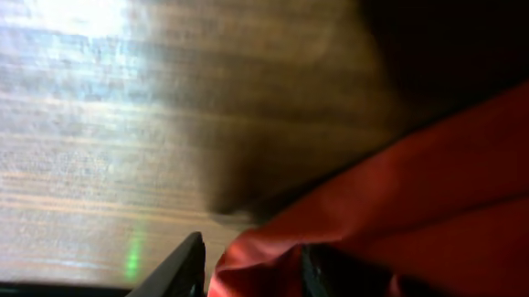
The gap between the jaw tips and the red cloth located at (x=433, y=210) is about 54 mm.
